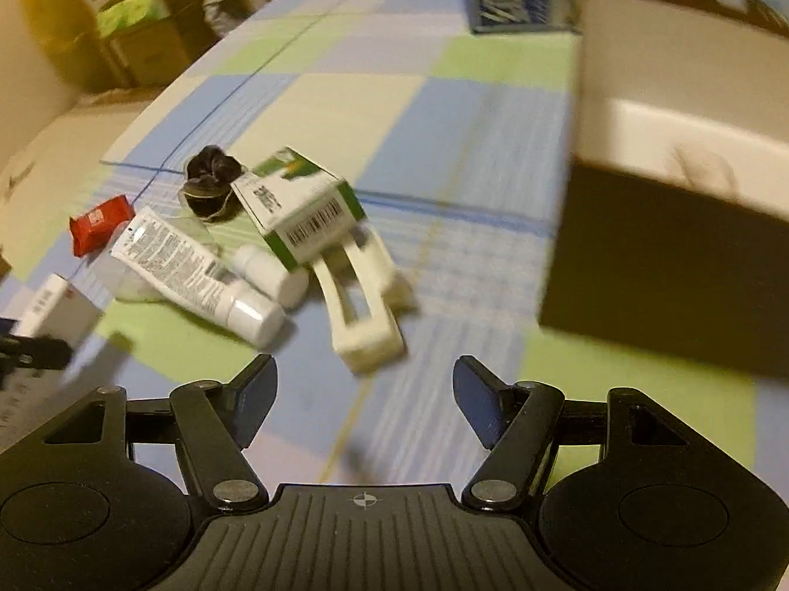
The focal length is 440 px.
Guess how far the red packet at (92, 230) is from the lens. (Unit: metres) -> 0.336m
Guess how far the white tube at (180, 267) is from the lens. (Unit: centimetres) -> 26.1cm
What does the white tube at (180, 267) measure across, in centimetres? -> 3.8cm
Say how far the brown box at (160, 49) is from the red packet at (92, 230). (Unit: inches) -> 37.2in
